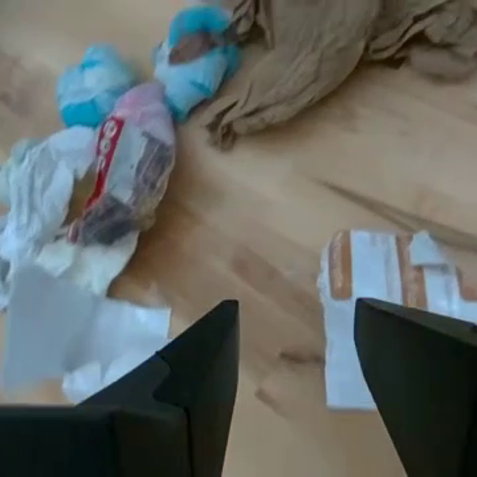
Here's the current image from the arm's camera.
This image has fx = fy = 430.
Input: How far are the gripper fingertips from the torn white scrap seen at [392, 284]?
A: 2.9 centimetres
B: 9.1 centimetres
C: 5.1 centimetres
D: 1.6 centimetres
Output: B
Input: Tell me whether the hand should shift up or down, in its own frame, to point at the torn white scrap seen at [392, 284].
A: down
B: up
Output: A
